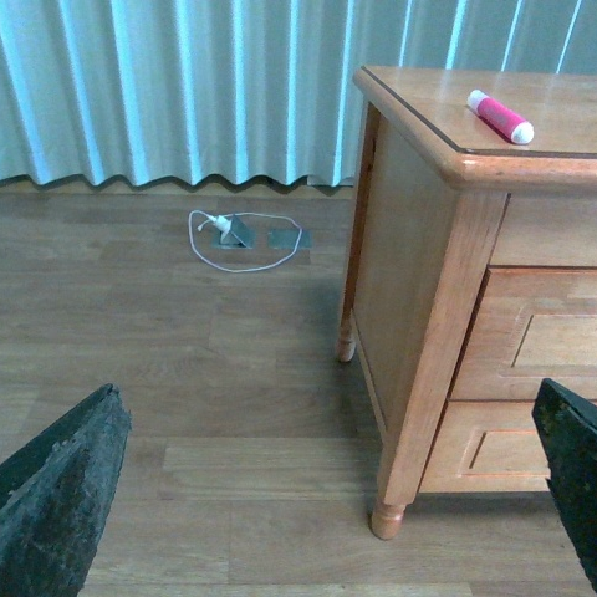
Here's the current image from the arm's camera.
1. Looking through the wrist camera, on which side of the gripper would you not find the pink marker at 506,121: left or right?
left
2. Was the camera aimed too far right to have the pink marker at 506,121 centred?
no
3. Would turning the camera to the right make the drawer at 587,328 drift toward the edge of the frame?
no
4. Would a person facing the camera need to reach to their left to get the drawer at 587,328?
yes
